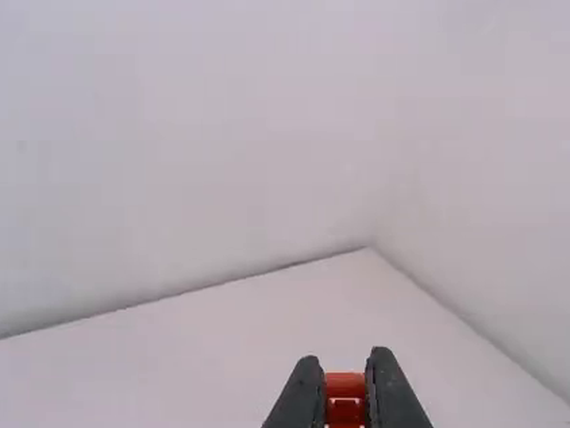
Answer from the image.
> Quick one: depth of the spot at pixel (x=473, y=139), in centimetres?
Approx. 89.1 centimetres.
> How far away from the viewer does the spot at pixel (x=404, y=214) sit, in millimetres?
Approx. 995 millimetres.
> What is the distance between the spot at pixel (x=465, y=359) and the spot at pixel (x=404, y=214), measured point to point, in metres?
Approx. 0.296 metres.
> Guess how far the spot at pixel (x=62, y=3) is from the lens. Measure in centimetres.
Approx. 41.4 centimetres.
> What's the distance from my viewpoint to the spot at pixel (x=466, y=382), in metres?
Approx. 0.765 metres.
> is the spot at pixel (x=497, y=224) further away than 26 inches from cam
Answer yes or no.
Yes.
